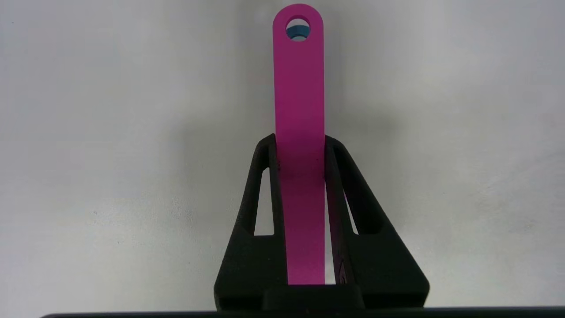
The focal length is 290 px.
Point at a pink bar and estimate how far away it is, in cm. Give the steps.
Pixel: (299, 110)
Endpoints: (276, 145), (324, 143)
Apparent span = √((324 - 276)² + (145 - 143)²) = 48 px
True span ≈ 1.9 cm
Distance = focal length × true span / apparent span = 290 × 1.9 / 48 = 11.5 cm
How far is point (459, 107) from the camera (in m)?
0.133
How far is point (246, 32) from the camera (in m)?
0.130
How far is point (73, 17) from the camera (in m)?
0.130
